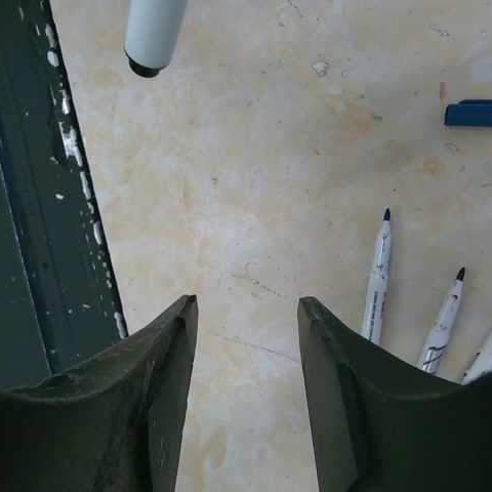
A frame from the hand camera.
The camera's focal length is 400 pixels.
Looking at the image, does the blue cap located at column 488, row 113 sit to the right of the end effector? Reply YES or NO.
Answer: YES
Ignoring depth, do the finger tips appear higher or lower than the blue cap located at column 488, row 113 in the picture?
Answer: lower
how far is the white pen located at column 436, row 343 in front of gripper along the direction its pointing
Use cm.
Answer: 1.7
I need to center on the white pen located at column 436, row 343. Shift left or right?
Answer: right
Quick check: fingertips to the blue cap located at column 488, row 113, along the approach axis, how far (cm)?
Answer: 10.0
